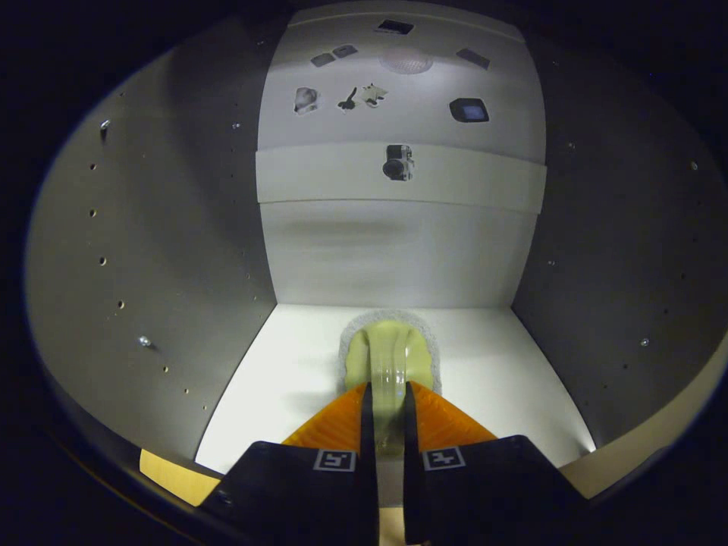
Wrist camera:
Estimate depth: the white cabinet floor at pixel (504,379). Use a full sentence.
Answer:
From the lens, the white cabinet floor at pixel (504,379) is about 18.6 cm away.
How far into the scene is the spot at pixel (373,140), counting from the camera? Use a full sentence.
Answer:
The spot at pixel (373,140) lies at roughly 23.4 cm from the camera.
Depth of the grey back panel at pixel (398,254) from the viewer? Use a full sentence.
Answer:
The picture puts the grey back panel at pixel (398,254) at a depth of 29.2 cm.
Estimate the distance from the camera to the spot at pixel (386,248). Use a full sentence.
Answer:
Seen from the camera, the spot at pixel (386,248) lies at a depth of 29.0 cm.
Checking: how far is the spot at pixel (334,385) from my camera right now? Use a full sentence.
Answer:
Relative to the camera, the spot at pixel (334,385) sits at a depth of 19.8 cm.
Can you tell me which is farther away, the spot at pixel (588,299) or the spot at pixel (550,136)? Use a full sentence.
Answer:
Seen from the camera, of the spot at pixel (588,299) and the spot at pixel (550,136) the further one is the spot at pixel (550,136).
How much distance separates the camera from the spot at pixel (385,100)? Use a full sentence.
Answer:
The distance between the lens and the spot at pixel (385,100) is 21.1 cm.
